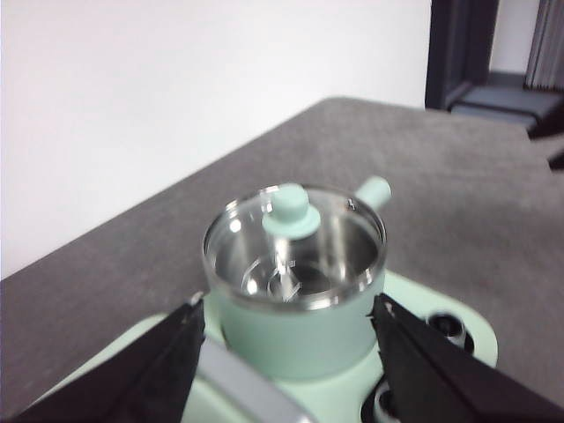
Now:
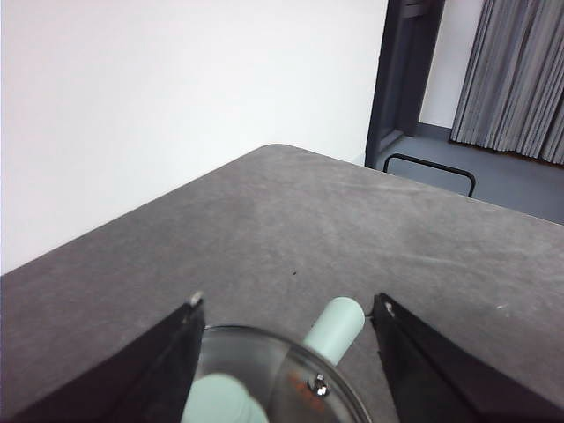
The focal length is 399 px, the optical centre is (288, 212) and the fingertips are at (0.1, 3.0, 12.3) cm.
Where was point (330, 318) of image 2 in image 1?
[368, 184]
